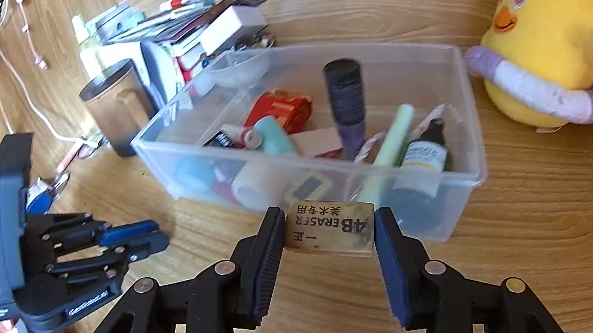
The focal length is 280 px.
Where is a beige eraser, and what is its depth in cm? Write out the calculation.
Pixel: (315, 227)
Edge pixels: (328, 252), (331, 201)
Size in pixels = sqrt((331 - 328)^2 + (252 - 201)^2) = 51 px
Real size: about 2.3 cm
Distance from the camera = focal length * real size / size in pixels = 280 * 2.3 / 51 = 12.6 cm
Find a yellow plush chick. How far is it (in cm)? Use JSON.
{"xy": [546, 46], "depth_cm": 15.5}
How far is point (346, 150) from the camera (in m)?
0.230
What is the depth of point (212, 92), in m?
0.288
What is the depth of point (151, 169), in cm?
21.6
